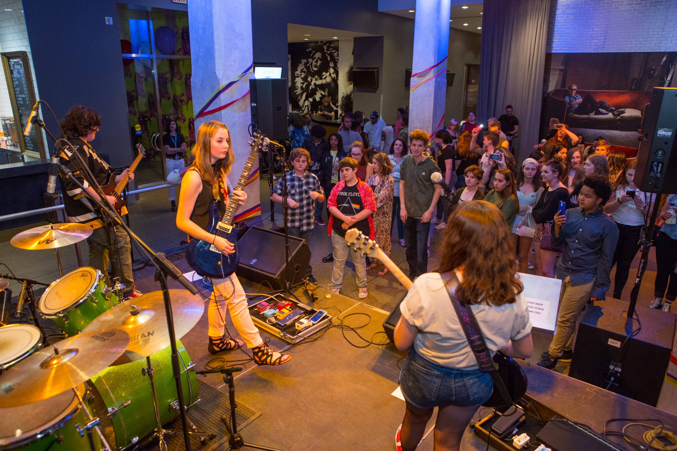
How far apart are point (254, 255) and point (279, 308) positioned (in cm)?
94

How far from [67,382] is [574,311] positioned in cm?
336

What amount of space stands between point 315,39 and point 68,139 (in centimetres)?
1249

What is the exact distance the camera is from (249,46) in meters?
6.05

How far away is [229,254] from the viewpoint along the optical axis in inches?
117

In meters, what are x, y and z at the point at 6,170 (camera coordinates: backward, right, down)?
(-6.22, -4.71, -0.79)

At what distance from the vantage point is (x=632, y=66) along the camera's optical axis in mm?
9109

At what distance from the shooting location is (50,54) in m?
6.77

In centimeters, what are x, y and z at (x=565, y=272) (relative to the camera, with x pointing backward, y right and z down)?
(-348, 179, 37)

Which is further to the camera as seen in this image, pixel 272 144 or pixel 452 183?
pixel 452 183

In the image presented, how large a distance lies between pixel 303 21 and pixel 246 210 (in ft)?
20.7

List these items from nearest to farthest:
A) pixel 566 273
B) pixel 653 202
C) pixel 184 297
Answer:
pixel 184 297 < pixel 566 273 < pixel 653 202

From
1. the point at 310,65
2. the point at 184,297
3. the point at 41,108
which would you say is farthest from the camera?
the point at 310,65

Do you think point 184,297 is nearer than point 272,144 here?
Yes

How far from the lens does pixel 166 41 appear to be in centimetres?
881

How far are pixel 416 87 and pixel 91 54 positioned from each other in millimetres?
5664

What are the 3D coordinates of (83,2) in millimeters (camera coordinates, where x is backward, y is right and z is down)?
(-7000, -4060, -3560)

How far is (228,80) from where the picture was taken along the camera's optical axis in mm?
5867

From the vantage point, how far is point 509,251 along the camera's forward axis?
177cm

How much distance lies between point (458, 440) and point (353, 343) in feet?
5.68

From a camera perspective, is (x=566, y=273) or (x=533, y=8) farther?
(x=533, y=8)

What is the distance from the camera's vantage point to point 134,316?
2150 mm

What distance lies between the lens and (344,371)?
10.9ft
